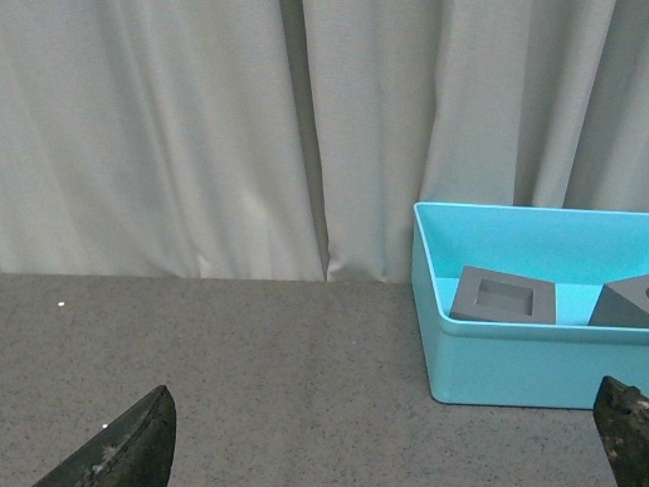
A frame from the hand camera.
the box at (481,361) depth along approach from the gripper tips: 26.7 cm
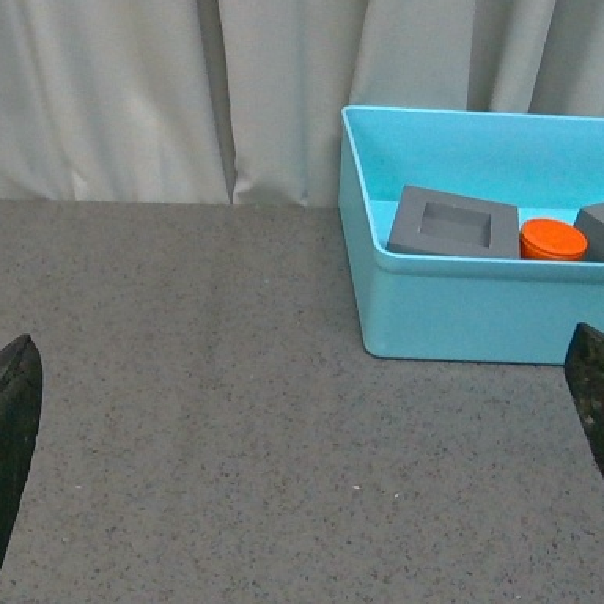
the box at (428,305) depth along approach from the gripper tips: 26.7 cm
